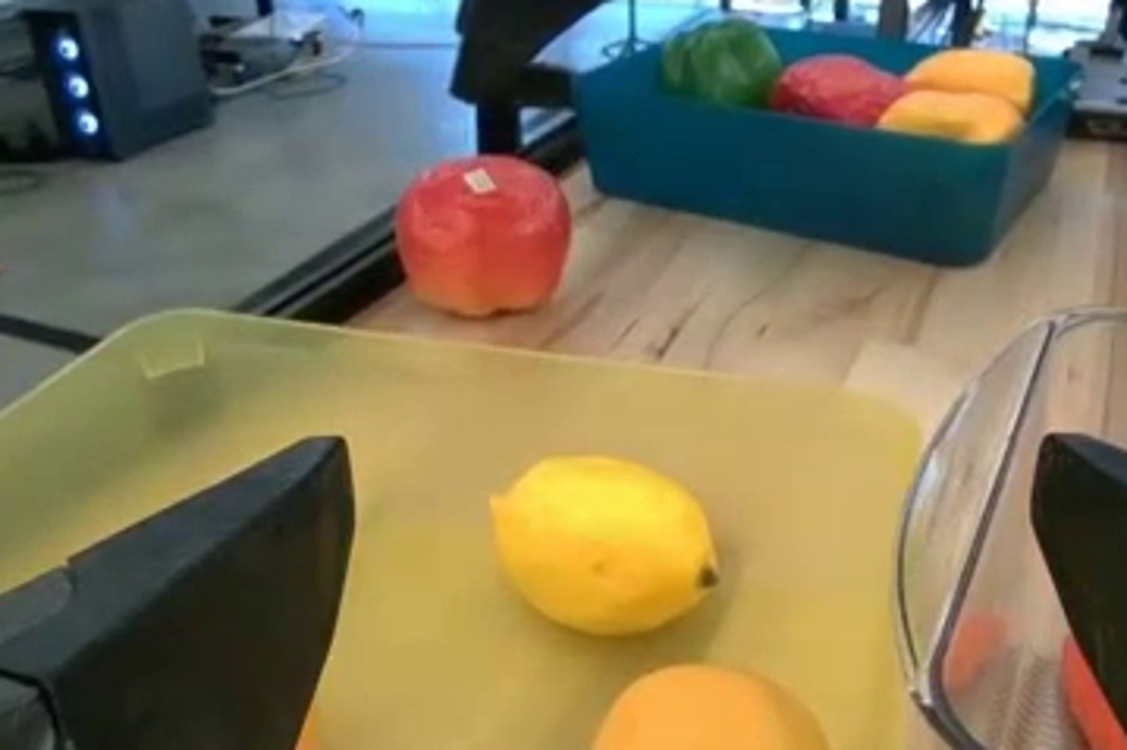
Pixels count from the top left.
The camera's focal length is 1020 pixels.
Rejecting the object shown higher in the frame, which of the green pepper at pixel x=720, y=61 or the lemon would be chosen?
=> The lemon
Suppose a depth sensor read the lemon as exactly as far away as the green pepper at pixel x=720, y=61, and the reading for the green pepper at pixel x=720, y=61 was accurate. Was the reading for the lemon too high or too low?
=> Too high
A curtain is lowered over the photo from its top edge. Which of the lemon or the green pepper at pixel x=720, y=61 gets covered first?
=> The green pepper
